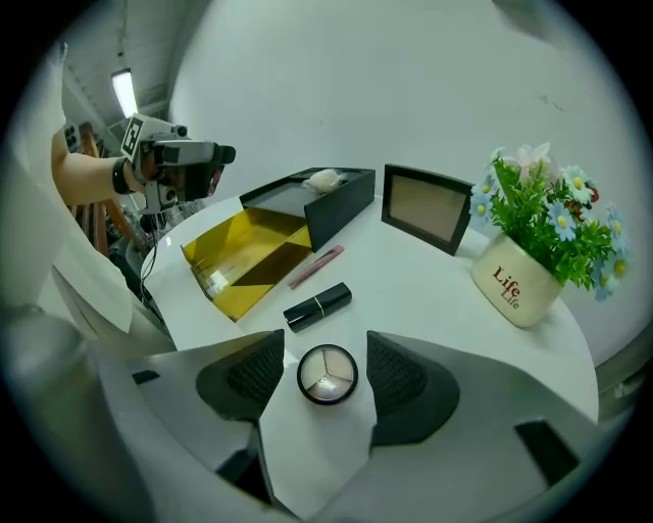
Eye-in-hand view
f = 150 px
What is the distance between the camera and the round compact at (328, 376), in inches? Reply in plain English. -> In this image, the depth of the round compact at (328, 376) is roughly 4.3 inches.
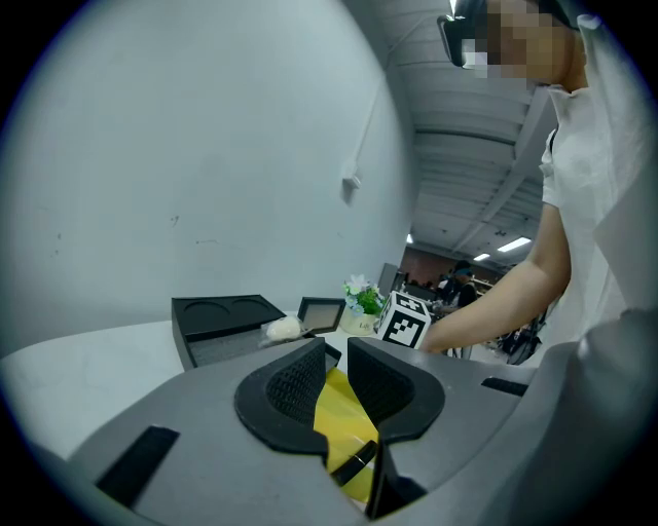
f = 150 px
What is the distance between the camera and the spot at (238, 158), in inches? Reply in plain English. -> In this image, the depth of the spot at (238, 158) is roughly 11.0 inches.
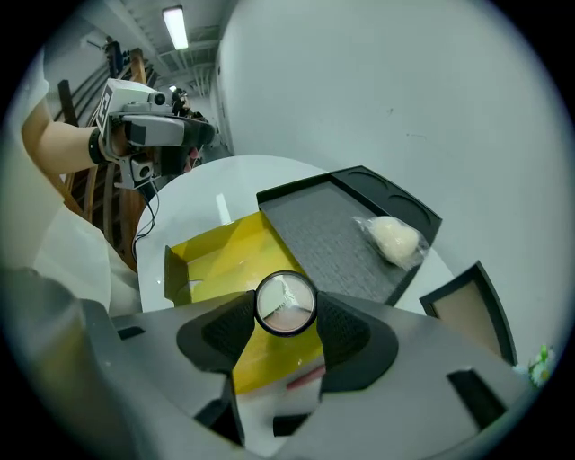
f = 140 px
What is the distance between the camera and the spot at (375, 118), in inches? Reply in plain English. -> In this image, the depth of the spot at (375, 118) is roughly 9.5 inches.
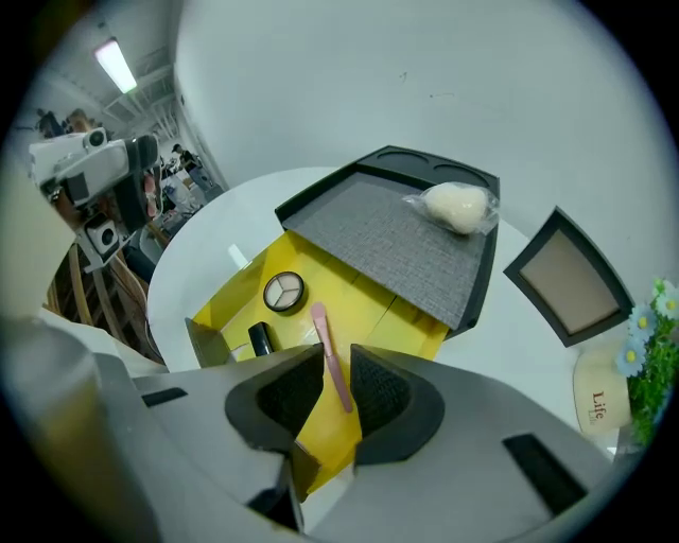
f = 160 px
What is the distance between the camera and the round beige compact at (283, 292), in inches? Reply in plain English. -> In this image, the depth of the round beige compact at (283, 292) is roughly 6.7 inches.
